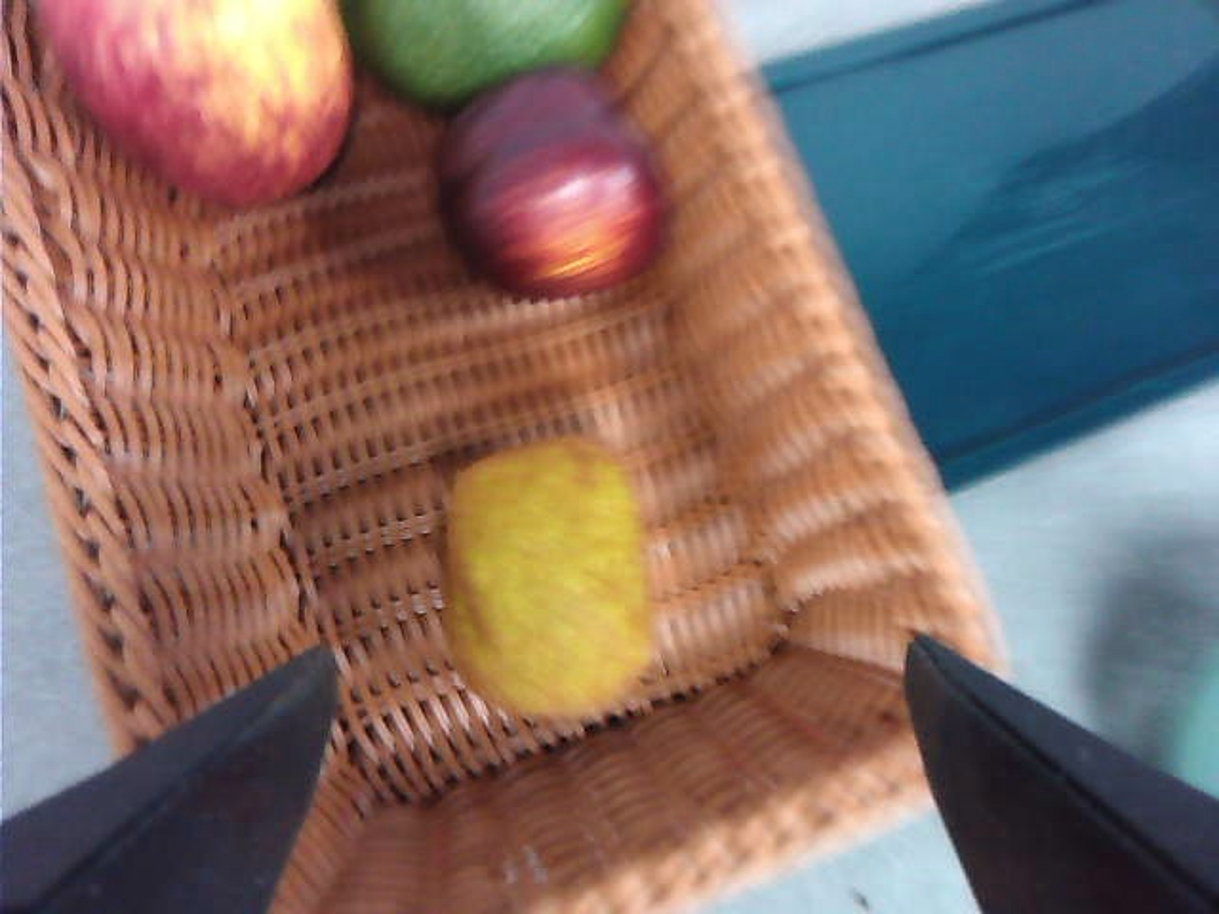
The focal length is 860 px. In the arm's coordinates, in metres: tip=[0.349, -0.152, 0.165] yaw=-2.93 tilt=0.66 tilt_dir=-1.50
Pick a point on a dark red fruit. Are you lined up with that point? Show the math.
Dark red fruit: pixel (553, 200)
Spot straight below the gripper: (591, 688)
Error right in the image: about -0.010 m
Error up in the image: about 0.123 m
Image right, in the arm's axes = (cos(yaw), sin(yaw)) = (cos(-2.93), sin(-2.93)) = (-0.978, -0.210)
Image up, in the arm's axes = (-sin(yaw), cos(yaw)) = (0.210, -0.978)
Move = error right * image right + error up * image up = -0.010 * (-0.978, -0.210) + 0.123 * (0.210, -0.978) = (0.036, -0.118) m
Goal = tip + move = (0.349, -0.152) + (0.036, -0.118) = (0.385, -0.270) m
Length of the move = sqrt(0.036^2 + (-0.118)^2) = 0.123 m
Lined up (within 0.02 m)? 0.123 >= 0.02, so no
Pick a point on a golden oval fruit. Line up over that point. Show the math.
Golden oval fruit: pixel (549, 576)
Spot straight below the gripper: (591, 688)
Error right in the image: about -0.010 m
Error up in the image: about 0.026 m
Image right, in the arm's axes = (cos(yaw), sin(yaw)) = (cos(-2.93), sin(-2.93)) = (-0.978, -0.210)
Image up, in the arm's axes = (-sin(yaw), cos(yaw)) = (0.210, -0.978)
Move = error right * image right + error up * image up = -0.010 * (-0.978, -0.210) + 0.026 * (0.210, -0.978) = (0.015, -0.023) m
Goal = tip + move = (0.349, -0.152) + (0.015, -0.023) = (0.364, -0.175) m
Length of the move = sqrt(0.015^2 + (-0.023)^2) = 0.027 m
Already lined up (within 0.02 m)? 0.027 >= 0.02, so no
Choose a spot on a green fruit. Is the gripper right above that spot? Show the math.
Green fruit: pixel (479, 37)
Spot straight below the gripper: (591, 688)
Error right in the image: about -0.032 m
Error up in the image: about 0.174 m
Image right, in the arm's axes = (cos(yaw), sin(yaw)) = (cos(-2.93), sin(-2.93)) = (-0.978, -0.210)
Image up, in the arm's axes = (-sin(yaw), cos(yaw)) = (0.210, -0.978)
Move = error right * image right + error up * image up = -0.032 * (-0.978, -0.210) + 0.174 * (0.210, -0.978) = (0.068, -0.163) m
Goal = tip + move = (0.349, -0.152) + (0.068, -0.163) = (0.417, -0.315) m
Length of the move = sqrt(0.068^2 + (-0.163)^2) = 0.177 m
Lined up (within 0.02 m)? 0.177 >= 0.02, so no
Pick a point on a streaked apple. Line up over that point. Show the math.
Streaked apple: pixel (189, 88)
Spot straight below the gripper: (591, 688)
Error right in the image: about -0.100 m
Error up in the image: about 0.141 m
Image right, in the arm's axes = (cos(yaw), sin(yaw)) = (cos(-2.93), sin(-2.93)) = (-0.978, -0.210)
Image up, in the arm's axes = (-sin(yaw), cos(yaw)) = (0.210, -0.978)
Move = error right * image right + error up * image up = -0.100 * (-0.978, -0.210) + 0.141 * (0.210, -0.978) = (0.127, -0.117) m
Goal = tip + move = (0.349, -0.152) + (0.127, -0.117) = (0.476, -0.269) m
Length of the move = sqrt(0.127^2 + (-0.117)^2) = 0.173 m
Already lined up (within 0.02 m)? 0.173 >= 0.02, so no
